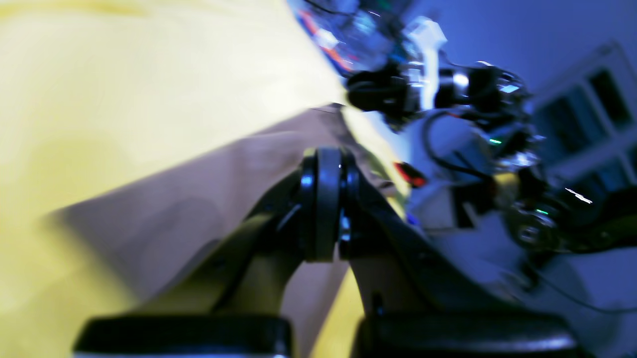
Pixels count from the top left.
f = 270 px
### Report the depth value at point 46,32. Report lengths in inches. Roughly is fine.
It's about 6 inches away.

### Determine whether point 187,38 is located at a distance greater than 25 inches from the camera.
no

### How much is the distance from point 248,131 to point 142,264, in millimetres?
My estimate is 162 millimetres.

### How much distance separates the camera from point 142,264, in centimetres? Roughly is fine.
It's 14 centimetres away.

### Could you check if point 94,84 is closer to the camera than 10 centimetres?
no

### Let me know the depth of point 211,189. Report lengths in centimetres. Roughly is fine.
Maybe 20 centimetres.

